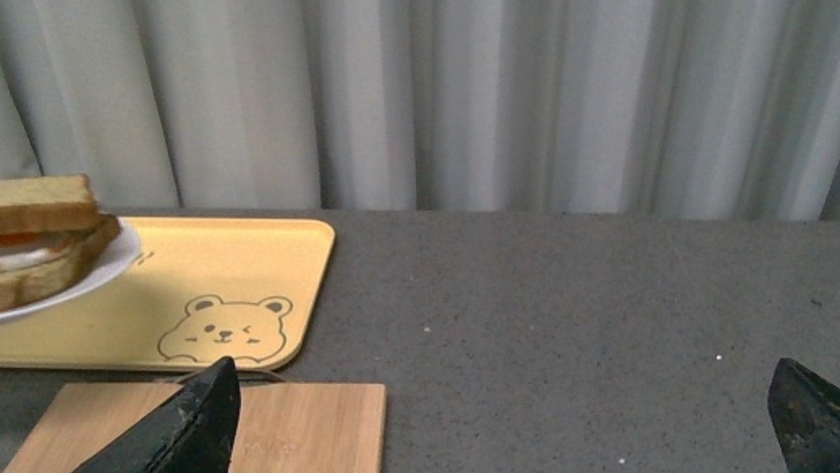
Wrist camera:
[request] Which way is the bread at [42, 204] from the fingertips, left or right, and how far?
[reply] left 273 millimeters
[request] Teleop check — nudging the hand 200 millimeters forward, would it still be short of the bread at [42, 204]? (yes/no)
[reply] yes
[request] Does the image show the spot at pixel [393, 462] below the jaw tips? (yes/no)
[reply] yes
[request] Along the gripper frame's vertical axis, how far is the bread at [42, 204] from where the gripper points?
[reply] down 130 millimeters
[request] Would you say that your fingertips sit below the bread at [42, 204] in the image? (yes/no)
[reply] yes
